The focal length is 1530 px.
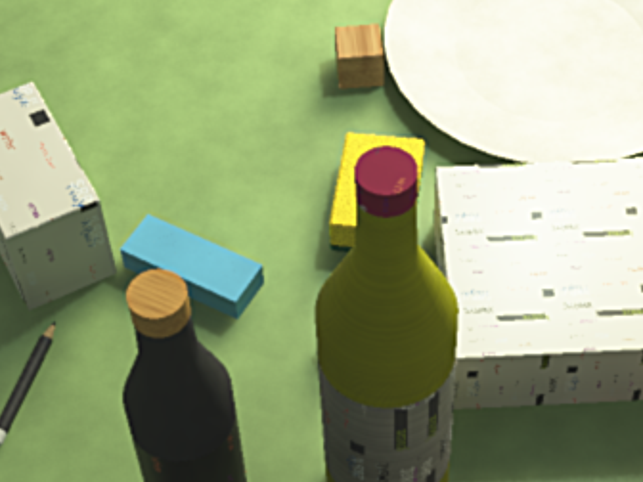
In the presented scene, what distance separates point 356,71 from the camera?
3.733 feet

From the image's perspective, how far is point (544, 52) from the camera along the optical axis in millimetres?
1163

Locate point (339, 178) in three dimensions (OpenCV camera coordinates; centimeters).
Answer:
(1.3, -4.3, 106.1)

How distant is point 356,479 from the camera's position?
0.878 m

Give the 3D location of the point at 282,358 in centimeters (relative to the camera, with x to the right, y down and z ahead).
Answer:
(-2.6, 7.8, 100.7)

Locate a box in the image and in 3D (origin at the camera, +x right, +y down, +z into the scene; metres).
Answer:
(609, 282), at (0.182, 0.026, 0.961)

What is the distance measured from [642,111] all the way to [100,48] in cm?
41.6

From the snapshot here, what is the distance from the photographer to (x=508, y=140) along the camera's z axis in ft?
3.598

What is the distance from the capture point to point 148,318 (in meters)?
0.750

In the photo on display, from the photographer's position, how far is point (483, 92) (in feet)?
3.739

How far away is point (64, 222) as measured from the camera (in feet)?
3.247

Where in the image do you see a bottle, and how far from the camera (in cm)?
(387, 358), 77.5 cm

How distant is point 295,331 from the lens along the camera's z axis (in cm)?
102.0
